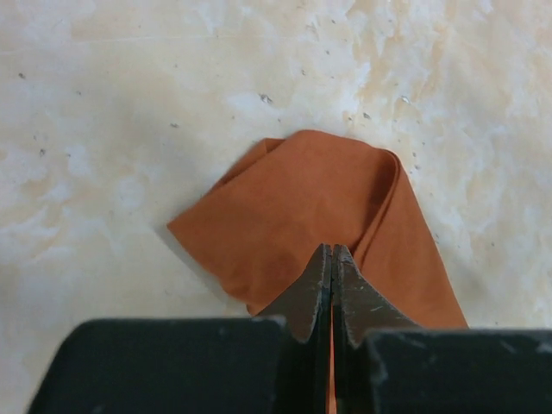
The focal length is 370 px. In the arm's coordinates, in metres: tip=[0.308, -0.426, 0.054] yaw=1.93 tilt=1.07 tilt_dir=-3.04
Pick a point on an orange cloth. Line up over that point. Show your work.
Orange cloth: pixel (314, 190)
Going straight down, the gripper lands at: (299, 255)
Gap right in the picture ≈ 0.003 m
Gap up in the picture ≈ 0.032 m
Picture right, in the arm's axes = (cos(yaw), sin(yaw)) = (cos(1.93), sin(1.93)) = (-0.352, 0.936)
Picture up, in the arm's axes = (-sin(yaw), cos(yaw)) = (-0.936, -0.352)
Move = gap right * picture right + gap up * picture up = 0.003 * (-0.352, 0.936) + 0.032 * (-0.936, -0.352) = (-0.031, -0.008) m
Target = tip + move = (0.308, -0.426) + (-0.031, -0.008) = (0.277, -0.434) m
Length of the move = sqrt((-0.031)^2 + (-0.008)^2) = 0.032 m
Already lined up (within 0.02 m)? 0.032 >= 0.02, so no
